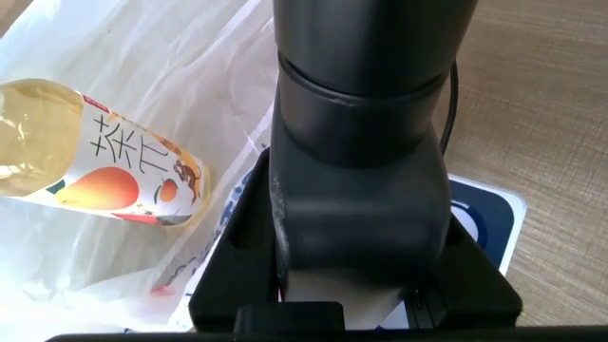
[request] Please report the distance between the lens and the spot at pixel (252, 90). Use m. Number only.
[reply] 0.286
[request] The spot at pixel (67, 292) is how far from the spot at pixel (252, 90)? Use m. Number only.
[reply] 0.230
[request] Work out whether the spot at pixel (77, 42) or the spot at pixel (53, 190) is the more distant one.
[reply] spot at pixel (77, 42)
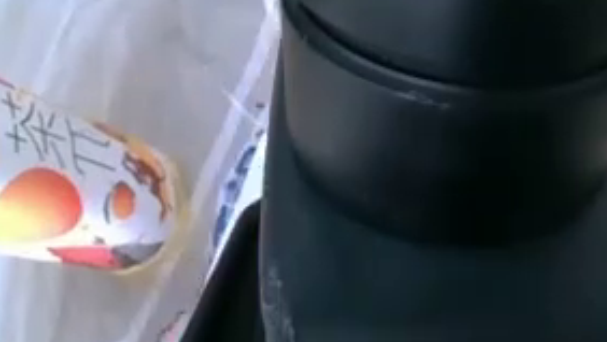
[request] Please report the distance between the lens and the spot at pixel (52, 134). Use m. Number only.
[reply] 0.294
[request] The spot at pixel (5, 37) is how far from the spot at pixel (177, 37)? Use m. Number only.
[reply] 0.086
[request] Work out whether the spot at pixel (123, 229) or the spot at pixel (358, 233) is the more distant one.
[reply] spot at pixel (123, 229)
